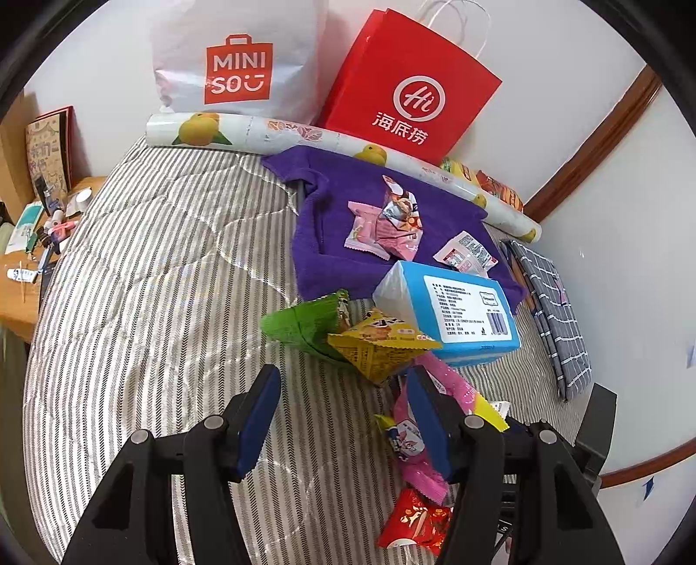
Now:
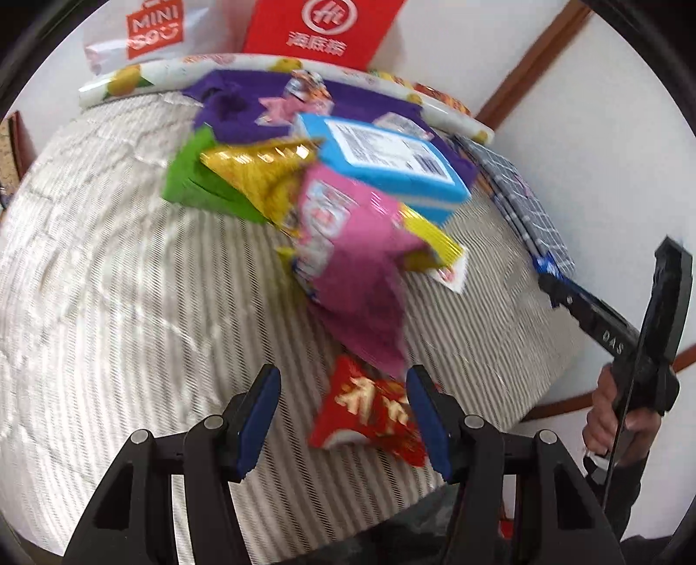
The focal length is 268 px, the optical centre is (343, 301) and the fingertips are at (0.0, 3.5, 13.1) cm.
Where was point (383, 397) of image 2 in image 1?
[431, 518]
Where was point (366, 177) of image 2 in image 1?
[451, 352]
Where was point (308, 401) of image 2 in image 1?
[378, 513]
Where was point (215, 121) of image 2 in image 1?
[316, 251]
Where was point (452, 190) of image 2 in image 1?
[509, 346]
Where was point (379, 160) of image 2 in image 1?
[463, 330]
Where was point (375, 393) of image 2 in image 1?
[426, 516]
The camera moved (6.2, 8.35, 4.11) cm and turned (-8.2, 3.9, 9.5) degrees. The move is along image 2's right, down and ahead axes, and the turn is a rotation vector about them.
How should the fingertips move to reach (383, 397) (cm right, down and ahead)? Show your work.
Same point in image 1: (431, 518)
Lens distortion: too large to triangulate
Depth ~ 13.6 cm
Right of the camera ~ 2.2 cm
Down from the camera ~ 5.1 cm
From the fingertips = (right, down, depth) - fingertips = (2.2, 5.1, 13.6) - (0.0, 3.5, 13.1) = (2.2, 1.6, 0.5) cm
Would closing now pinch that exact spot? maybe
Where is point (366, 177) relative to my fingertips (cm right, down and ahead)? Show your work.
Same point in image 1: (451, 352)
Lens distortion: too large to triangulate
Depth ~ 17.0 cm
Right of the camera ~ 1.6 cm
Down from the camera ~ -8.6 cm
From the fingertips = (right, down, depth) - fingertips = (1.6, -8.6, 17.0) - (0.0, 3.5, 13.1) = (1.6, -12.1, 3.9) cm
Would closing now pinch that exact spot? no
